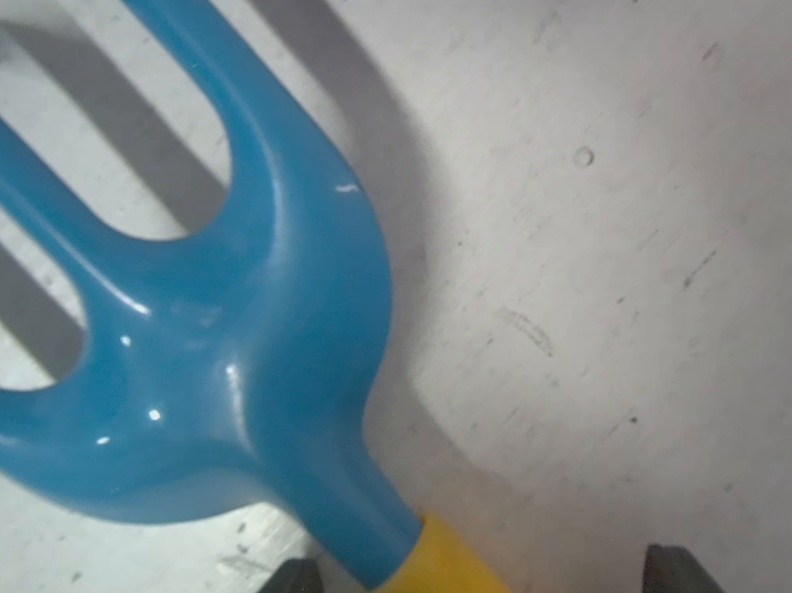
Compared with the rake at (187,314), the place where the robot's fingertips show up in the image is lower.
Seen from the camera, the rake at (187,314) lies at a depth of 0.075 meters.
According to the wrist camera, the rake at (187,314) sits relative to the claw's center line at 0.050 meters up.
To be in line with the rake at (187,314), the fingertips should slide 0.038 meters to the left.
